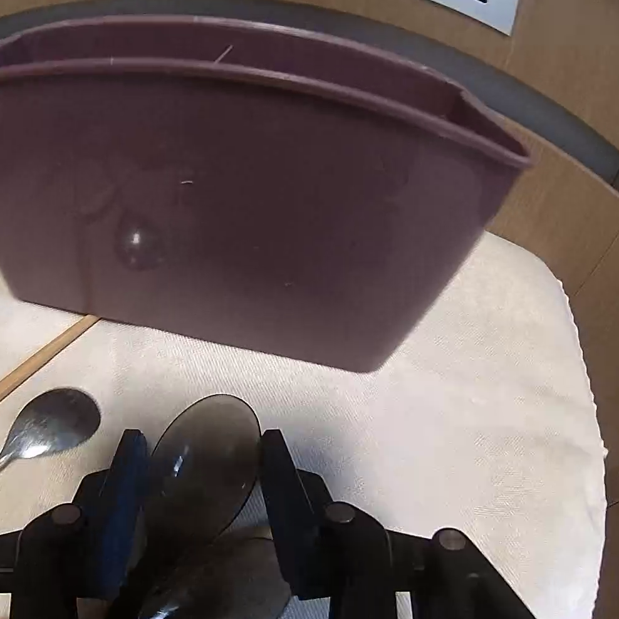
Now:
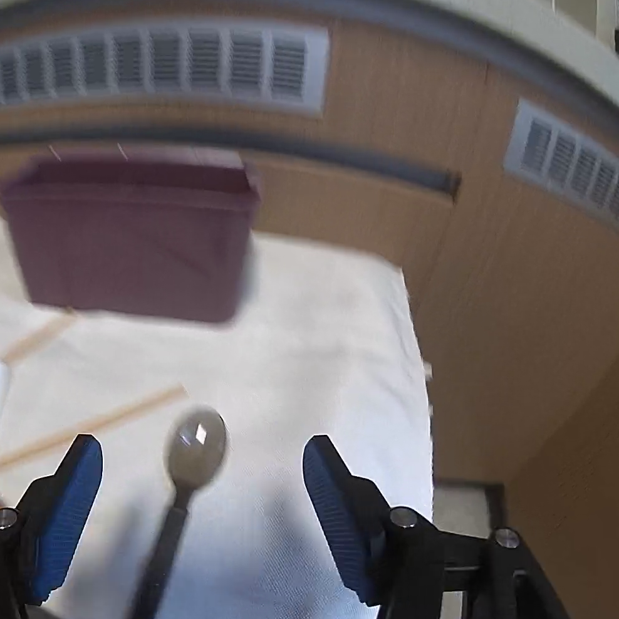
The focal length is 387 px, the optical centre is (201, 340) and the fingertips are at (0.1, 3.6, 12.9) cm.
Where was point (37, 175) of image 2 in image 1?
[19, 48]
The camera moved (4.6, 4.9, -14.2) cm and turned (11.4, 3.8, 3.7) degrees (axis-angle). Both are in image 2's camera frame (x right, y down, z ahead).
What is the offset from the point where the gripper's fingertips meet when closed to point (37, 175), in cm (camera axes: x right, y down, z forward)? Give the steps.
In image 1: (19, 48)
Lens distortion: large, but it has little effect on this depth
Corrected for the turn = (19, 48) rotated by (-11.4, -3.8, -3.7) degrees = (-5, 159)
Parallax in x = -5 - 37 = -42 px
Pixels from centre = -5 - 201 = -206 px
Depth = (focal length * move right - pixels from centre * move ahead) / parallax = (387 * 4.6 - (-206) * (-14.2)) / (-42) = (1780.2 - 2925.2) / (-42) = -1145 / (-42) = 27.3 cm
Right of the camera: about -13.4 cm
Down from the camera: about -13.4 cm
Offset = (right, down, depth) - fingertips = (-13.4, -13.4, 27.3) - (0.1, 3.6, 12.9) = (-13.5, -17.0, 14.4) cm
Between the fingers? no
